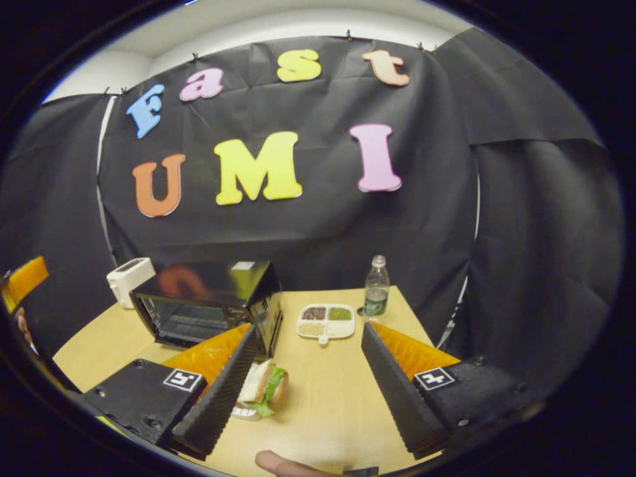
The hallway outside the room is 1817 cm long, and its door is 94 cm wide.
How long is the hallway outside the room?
1817 cm
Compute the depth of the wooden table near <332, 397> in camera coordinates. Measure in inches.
12.0 inches
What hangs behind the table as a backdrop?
Black fabric or sheeting
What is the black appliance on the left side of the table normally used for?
It is used for baking, toasting or heating food.
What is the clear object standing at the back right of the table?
A plastic bottle
